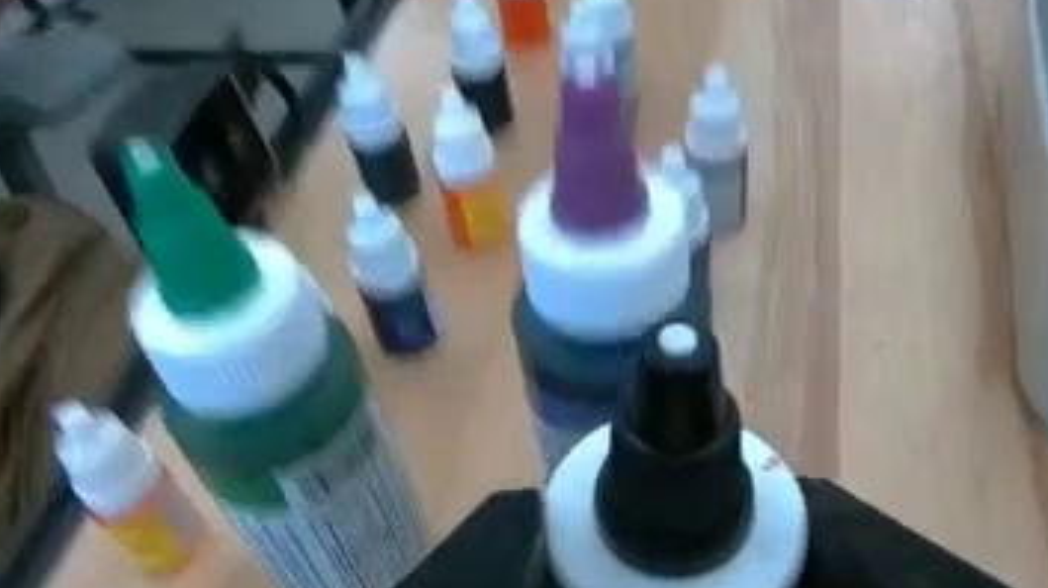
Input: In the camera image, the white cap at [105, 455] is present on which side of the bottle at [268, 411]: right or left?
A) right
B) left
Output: B) left
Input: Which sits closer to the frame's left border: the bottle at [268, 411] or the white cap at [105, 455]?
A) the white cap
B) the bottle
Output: A) the white cap
